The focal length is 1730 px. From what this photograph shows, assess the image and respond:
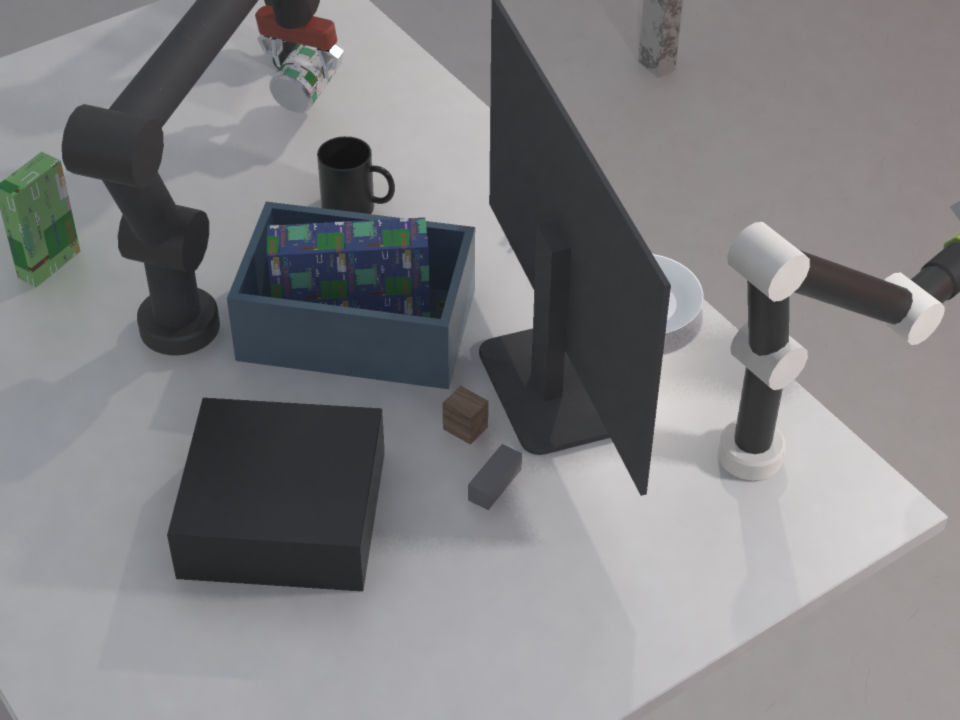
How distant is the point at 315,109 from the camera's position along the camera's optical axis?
109.15 inches

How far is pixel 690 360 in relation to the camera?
2.387 metres

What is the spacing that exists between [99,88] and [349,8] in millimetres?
456

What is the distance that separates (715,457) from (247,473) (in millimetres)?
611

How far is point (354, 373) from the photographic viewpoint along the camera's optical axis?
2.357 metres

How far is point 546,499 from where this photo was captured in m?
2.213

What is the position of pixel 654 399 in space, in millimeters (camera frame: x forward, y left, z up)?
(1972, -199, -45)

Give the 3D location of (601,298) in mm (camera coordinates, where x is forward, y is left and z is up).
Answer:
(2064, -145, 74)

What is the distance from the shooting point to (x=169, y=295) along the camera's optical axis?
233.4cm

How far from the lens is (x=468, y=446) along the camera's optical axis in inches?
89.58

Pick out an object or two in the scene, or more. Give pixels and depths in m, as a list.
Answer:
- monitor (569, 276): 2.170 m
- block (465, 415): 2.244 m

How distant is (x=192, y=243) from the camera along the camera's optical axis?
2.278m

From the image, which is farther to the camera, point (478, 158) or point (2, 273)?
point (478, 158)

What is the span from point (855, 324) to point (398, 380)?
61.42 inches

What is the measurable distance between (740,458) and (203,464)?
681mm

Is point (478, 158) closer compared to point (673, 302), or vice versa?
point (673, 302)

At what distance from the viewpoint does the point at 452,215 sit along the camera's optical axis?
8.514 feet

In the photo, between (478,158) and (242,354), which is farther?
(478,158)
